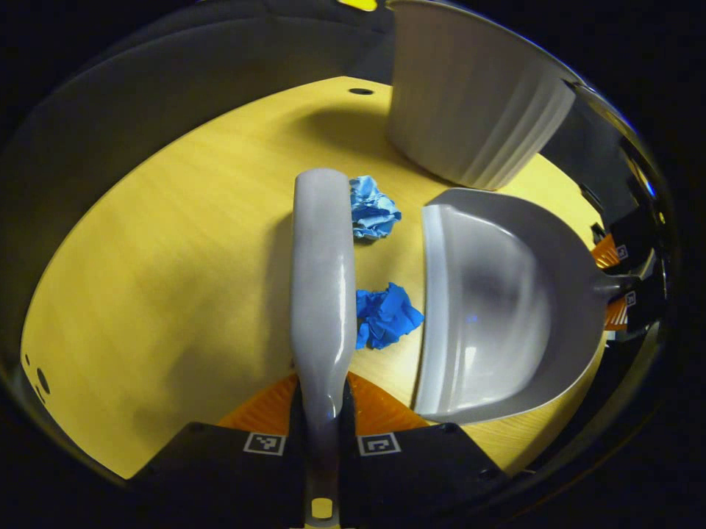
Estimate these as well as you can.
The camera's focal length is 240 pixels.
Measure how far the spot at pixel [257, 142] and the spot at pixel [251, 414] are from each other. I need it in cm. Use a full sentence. The estimated distance from the spot at pixel [251, 414] to the spot at pixel [257, 142] is 28.3 cm.
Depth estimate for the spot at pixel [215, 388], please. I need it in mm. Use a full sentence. The spot at pixel [215, 388] lies at roughly 125 mm from the camera.
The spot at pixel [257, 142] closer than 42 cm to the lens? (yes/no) yes
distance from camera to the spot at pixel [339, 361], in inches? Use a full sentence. The camera is separated from the spot at pixel [339, 361] by 4.0 in.
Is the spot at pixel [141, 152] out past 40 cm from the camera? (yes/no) no
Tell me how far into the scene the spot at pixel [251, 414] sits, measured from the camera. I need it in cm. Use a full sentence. In camera coordinates, the spot at pixel [251, 414] has a depth of 7.9 cm.
